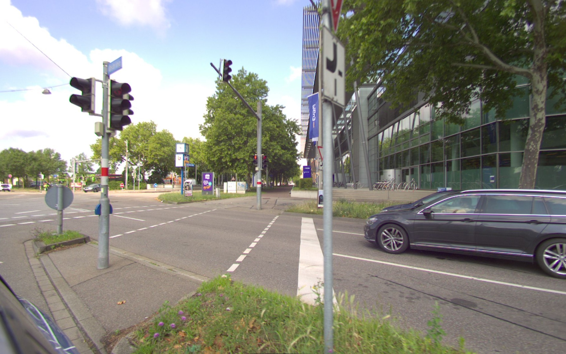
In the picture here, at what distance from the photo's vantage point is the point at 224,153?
37.9 m

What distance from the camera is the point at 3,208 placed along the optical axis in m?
17.9

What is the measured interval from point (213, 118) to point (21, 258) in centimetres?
3706

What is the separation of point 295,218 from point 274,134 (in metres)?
25.5

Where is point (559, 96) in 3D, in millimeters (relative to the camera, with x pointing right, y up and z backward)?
(10989, 3037, -11504)

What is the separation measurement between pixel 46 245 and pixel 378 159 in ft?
166

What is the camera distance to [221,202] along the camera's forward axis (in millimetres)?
23140

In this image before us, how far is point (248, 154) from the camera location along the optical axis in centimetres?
3801

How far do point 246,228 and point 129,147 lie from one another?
6899 cm

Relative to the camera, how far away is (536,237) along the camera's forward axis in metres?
4.98

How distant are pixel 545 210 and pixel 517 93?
996 cm

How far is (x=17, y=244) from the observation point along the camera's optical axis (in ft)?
24.7

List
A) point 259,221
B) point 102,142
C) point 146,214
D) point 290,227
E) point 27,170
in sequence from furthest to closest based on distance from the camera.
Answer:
point 102,142 > point 27,170 > point 146,214 > point 259,221 > point 290,227

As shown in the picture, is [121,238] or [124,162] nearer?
[121,238]

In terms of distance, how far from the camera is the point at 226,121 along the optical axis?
38073mm

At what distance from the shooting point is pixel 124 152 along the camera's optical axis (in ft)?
226

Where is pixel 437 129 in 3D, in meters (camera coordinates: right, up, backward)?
(15.92, 4.53, -29.46)

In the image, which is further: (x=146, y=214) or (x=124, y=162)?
(x=124, y=162)

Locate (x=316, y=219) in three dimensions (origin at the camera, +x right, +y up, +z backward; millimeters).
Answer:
(1730, -1978, -13599)

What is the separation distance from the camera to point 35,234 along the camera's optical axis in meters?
9.09

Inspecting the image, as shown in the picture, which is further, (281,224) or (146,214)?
(146,214)

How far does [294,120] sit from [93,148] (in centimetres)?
5331

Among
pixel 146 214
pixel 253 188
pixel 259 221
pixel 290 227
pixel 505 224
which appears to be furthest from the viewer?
pixel 253 188
